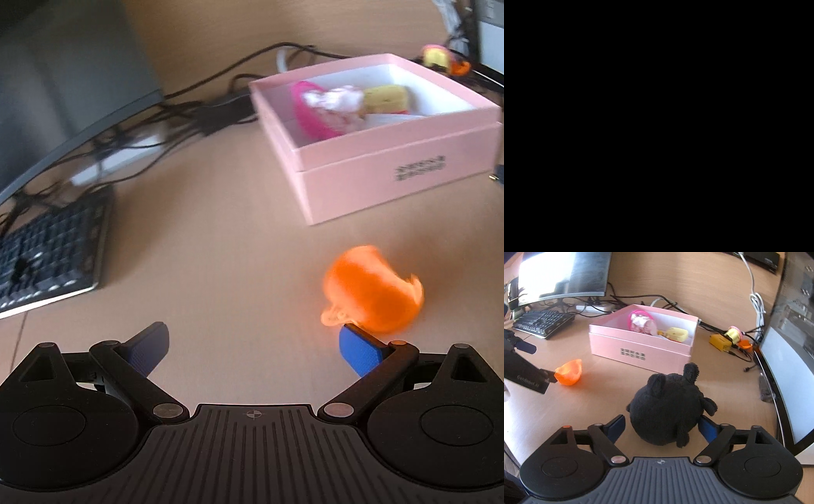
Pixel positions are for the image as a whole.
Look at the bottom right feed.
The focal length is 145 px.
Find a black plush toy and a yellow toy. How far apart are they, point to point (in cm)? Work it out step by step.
Black plush toy: pixel (666, 406), depth ≈ 11.2 cm
Yellow toy: pixel (677, 334), depth ≈ 34.4 cm
Offset in the image plane ≈ 14.3 cm
Depth offset = 34.4 − 11.2 = 23.2 cm
Straight-line distance = √(offset in the image plane² + depth offset²) = √(14.3² + 23.2²) = 27.3 cm
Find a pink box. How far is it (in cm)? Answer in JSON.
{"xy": [639, 349], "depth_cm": 24.1}
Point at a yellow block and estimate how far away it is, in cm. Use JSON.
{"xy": [719, 342], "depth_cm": 36.8}
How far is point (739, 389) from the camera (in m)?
0.27
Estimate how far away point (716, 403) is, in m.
0.23
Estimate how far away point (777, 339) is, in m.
0.27
